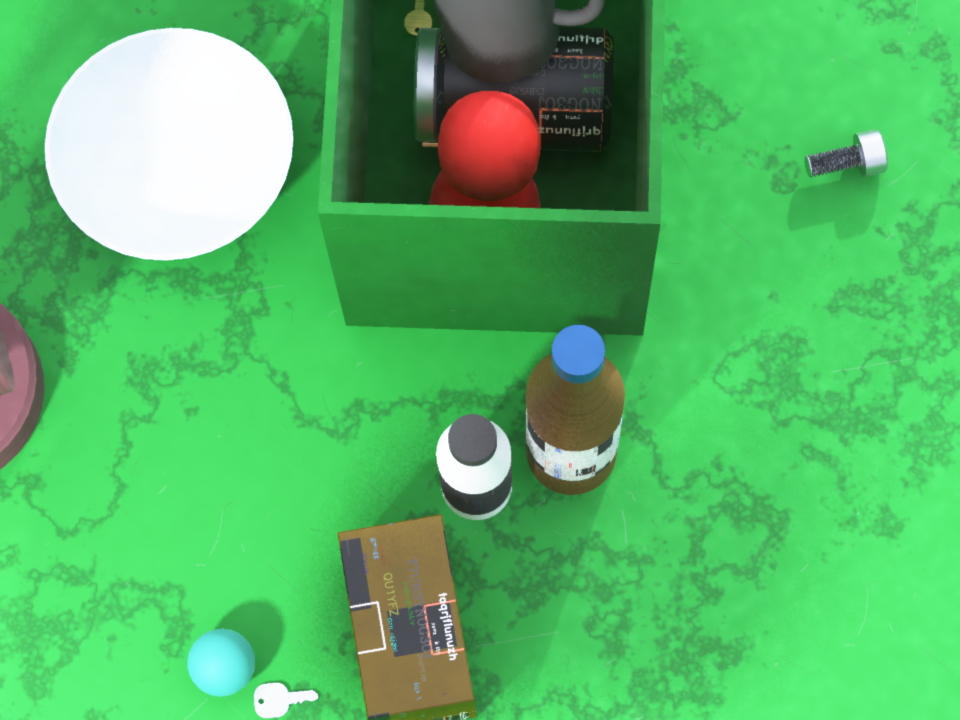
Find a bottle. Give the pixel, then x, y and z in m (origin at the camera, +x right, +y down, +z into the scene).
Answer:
(475, 467), at (-0.003, 0.066, 1.444)

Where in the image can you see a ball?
(221,662)

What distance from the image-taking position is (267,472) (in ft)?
5.106

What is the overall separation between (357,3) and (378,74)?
129mm

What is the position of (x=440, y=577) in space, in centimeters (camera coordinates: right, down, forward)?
(-2.4, 13.5, 145.8)

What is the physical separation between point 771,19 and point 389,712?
561 millimetres

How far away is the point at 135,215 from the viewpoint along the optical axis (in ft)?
5.262

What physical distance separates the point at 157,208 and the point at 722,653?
486 millimetres

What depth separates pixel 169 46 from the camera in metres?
1.611

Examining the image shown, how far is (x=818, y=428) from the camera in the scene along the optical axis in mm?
1557

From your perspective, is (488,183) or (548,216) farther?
(488,183)

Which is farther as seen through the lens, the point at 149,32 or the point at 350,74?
the point at 149,32

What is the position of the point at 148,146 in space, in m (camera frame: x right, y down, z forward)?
(-0.228, -0.147, 1.620)

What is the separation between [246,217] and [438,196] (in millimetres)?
139

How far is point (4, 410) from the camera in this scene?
153.6 centimetres

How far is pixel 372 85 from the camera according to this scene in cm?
163.1

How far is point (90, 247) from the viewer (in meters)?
1.604

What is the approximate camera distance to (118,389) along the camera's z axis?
157.5 cm

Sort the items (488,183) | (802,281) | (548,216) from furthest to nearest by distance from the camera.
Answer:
(802,281), (488,183), (548,216)
